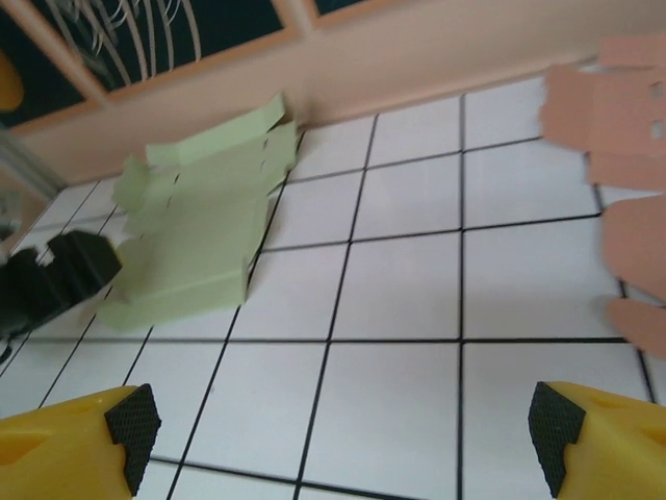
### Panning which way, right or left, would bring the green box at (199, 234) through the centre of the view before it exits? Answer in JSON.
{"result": "left"}

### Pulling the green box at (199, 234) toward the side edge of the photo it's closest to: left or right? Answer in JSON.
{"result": "left"}

